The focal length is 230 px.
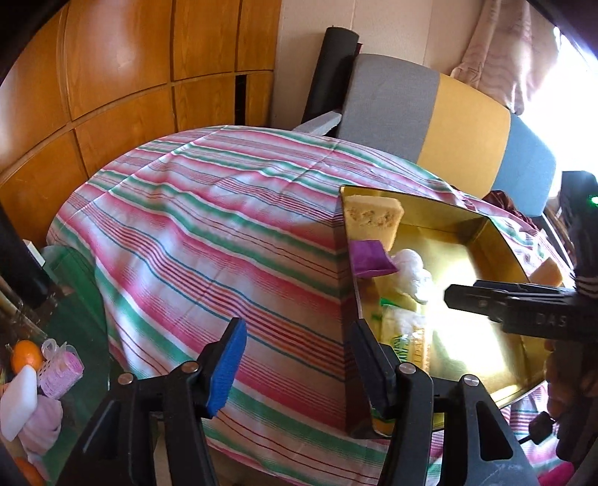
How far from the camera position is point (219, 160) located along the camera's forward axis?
416mm

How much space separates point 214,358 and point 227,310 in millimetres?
126

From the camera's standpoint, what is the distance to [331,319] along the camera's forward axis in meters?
0.210

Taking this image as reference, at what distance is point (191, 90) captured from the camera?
616mm

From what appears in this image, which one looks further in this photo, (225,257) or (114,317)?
(225,257)

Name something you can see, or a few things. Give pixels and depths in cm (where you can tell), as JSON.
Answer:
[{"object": "yellow snack packet", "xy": [406, 337], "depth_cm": 16.8}, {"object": "beige sponge block", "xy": [374, 219], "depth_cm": 25.1}, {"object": "purple pouch", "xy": [368, 258], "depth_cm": 22.1}, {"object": "cushioned chair", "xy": [441, 120], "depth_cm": 68.2}, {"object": "white bar", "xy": [19, 400]}, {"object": "shiny gold box", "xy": [497, 239]}]

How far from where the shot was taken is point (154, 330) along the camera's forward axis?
17.9 cm

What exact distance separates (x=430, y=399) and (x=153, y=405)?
0.096m

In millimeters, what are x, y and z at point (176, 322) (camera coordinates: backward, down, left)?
(-189, 57, 112)

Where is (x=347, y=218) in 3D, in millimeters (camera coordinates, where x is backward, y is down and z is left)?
(-254, -49, -57)

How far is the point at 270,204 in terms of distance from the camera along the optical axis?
0.323 metres

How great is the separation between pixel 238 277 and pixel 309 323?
0.280ft

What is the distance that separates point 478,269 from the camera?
273mm

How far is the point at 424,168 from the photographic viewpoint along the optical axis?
0.831 metres

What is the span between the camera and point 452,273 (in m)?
0.263

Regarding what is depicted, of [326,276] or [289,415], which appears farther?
[326,276]

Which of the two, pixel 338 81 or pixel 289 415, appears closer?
pixel 289 415

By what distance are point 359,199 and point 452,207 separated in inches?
6.82
